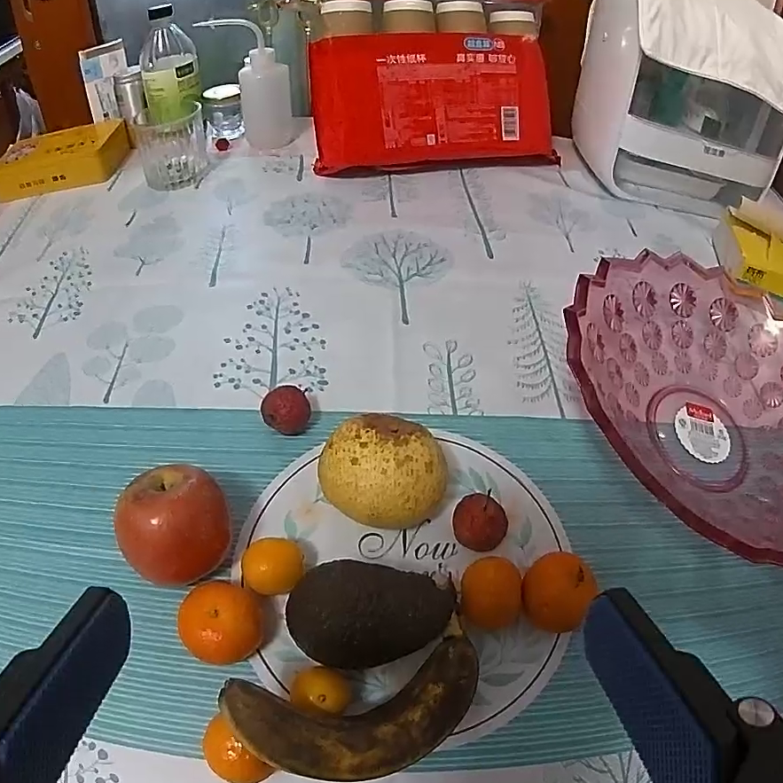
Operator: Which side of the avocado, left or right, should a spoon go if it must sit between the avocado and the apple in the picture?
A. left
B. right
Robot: A
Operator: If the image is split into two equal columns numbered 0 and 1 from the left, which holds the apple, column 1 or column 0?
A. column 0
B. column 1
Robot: A
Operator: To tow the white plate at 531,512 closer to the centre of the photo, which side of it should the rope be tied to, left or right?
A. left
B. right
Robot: A
